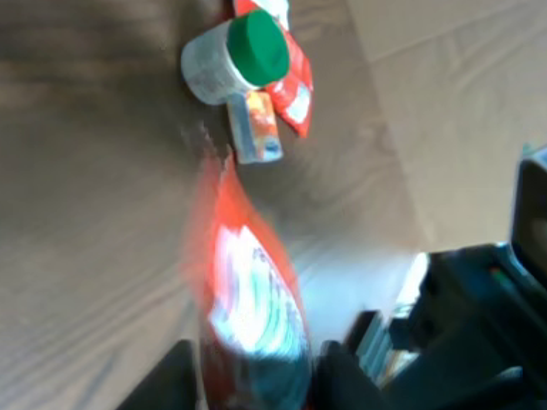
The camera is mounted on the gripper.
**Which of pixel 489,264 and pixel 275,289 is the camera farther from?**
Seen from the camera, of pixel 489,264 and pixel 275,289 the further one is pixel 489,264.

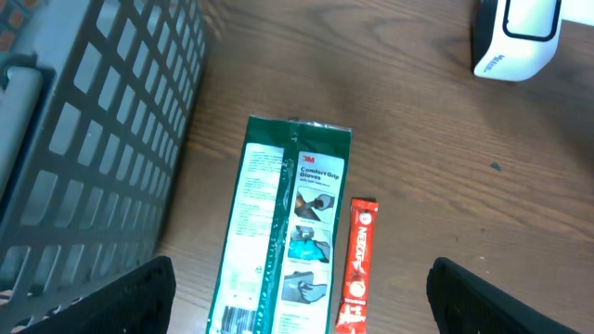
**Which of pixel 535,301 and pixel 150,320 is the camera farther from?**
Seen from the camera, of pixel 535,301 and pixel 150,320 the further one is pixel 535,301.

